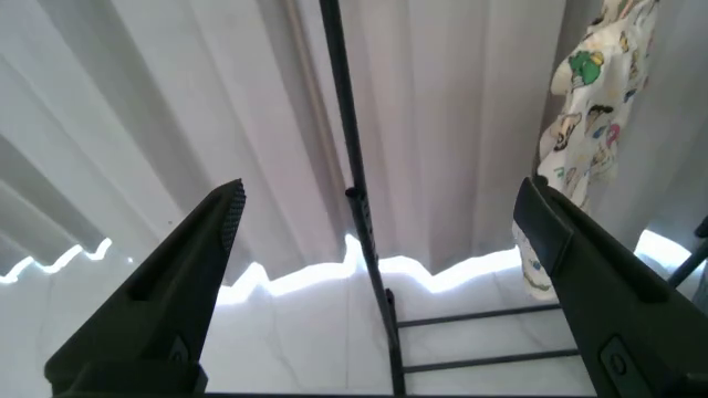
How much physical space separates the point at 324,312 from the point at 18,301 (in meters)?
1.245

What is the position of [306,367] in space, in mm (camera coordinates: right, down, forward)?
(-138, 536, 1160)

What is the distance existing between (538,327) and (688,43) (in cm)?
82.3

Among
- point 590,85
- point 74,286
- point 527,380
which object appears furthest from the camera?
point 74,286

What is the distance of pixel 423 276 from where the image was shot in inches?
50.18

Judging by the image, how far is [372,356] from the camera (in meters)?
1.148

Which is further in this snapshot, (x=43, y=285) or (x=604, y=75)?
(x=43, y=285)

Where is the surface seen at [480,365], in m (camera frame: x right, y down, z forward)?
(0.389, 0.491, 1.074)

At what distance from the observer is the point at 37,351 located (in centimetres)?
130.7

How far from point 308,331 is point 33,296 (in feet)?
3.737

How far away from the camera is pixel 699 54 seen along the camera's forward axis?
748 millimetres

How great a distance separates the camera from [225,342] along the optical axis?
1.245 meters

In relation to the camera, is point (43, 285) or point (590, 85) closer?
point (590, 85)

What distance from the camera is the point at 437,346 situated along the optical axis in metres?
1.130

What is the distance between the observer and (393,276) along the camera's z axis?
1288mm

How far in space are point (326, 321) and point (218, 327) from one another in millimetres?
389

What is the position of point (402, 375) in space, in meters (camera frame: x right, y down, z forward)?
(0.155, 0.520, 1.074)

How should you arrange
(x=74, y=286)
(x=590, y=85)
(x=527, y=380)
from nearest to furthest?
(x=590, y=85), (x=527, y=380), (x=74, y=286)

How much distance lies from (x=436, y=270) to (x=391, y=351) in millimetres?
318

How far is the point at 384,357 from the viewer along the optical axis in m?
1.139

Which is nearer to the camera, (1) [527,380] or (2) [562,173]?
(2) [562,173]

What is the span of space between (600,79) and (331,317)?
3.542 ft

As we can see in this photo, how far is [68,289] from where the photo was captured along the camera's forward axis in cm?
143.1
